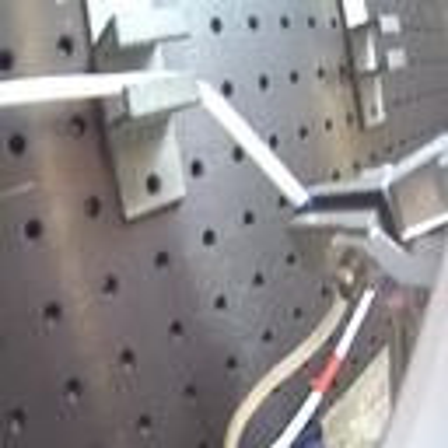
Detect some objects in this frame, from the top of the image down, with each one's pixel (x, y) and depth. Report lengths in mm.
metal bracket: [362, 29], 225 mm
metal bracket: [127, 36], 113 mm

